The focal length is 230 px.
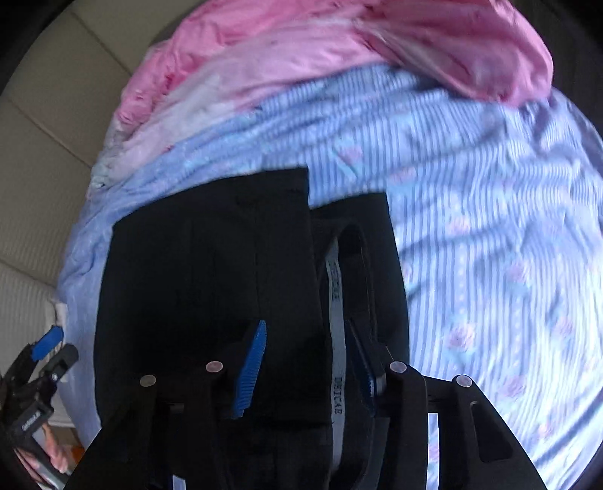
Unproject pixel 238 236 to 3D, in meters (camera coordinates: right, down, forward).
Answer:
(-0.045, -0.015, 0.152)

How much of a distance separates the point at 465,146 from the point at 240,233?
201 millimetres

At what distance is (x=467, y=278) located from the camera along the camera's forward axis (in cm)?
13.3

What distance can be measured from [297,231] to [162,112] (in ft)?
1.382

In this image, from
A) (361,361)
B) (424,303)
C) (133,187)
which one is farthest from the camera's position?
(133,187)

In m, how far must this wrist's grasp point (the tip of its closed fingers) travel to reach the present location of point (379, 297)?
0.045

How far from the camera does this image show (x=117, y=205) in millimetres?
317

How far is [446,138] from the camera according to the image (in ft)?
0.513

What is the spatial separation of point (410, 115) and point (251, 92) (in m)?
0.205

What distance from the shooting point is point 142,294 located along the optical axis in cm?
16.4

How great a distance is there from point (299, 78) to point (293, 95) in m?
0.026

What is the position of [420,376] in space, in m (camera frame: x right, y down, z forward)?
(0.040, 0.041, 0.067)

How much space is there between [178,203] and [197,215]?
0.034 meters

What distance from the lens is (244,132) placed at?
0.265 m

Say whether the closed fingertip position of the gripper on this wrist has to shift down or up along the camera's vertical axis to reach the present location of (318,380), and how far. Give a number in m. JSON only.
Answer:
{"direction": "down", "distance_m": 0.027}

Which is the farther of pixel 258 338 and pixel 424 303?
pixel 424 303

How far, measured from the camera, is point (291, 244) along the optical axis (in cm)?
14.1

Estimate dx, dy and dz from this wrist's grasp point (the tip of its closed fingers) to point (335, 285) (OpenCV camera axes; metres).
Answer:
(0.016, -0.021, 0.005)

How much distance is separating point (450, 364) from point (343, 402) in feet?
0.252

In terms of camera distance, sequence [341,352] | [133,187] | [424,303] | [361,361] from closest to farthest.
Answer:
[361,361]
[341,352]
[424,303]
[133,187]

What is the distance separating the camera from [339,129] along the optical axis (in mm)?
197

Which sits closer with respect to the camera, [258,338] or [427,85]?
[258,338]

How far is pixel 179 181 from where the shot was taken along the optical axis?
0.888 feet

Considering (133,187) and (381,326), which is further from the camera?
(133,187)

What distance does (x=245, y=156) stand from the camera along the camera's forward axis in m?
0.234

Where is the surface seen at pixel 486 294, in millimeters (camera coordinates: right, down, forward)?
(125, 25, 124)

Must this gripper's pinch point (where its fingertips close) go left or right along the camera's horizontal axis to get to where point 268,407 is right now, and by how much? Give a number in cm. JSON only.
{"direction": "left", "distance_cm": 2.1}
